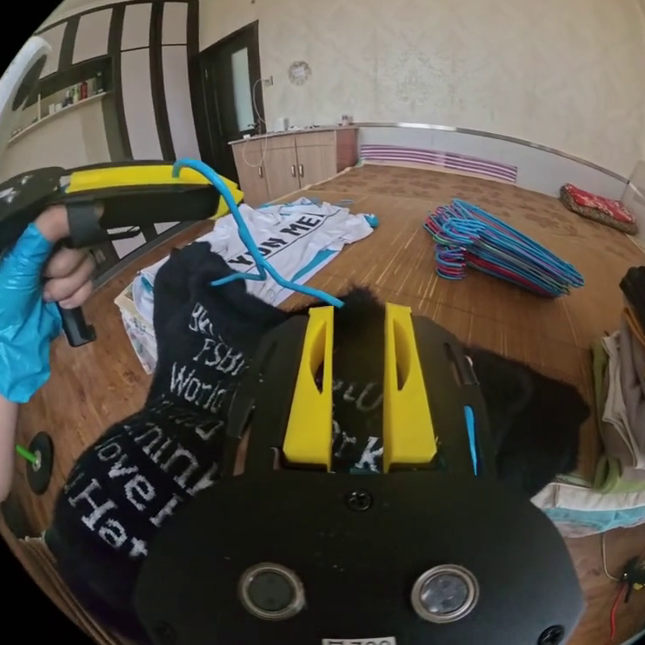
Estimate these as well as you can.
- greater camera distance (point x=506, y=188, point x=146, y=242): Point x=146, y=242
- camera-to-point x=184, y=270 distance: 61.5 cm
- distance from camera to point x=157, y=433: 26.4 cm
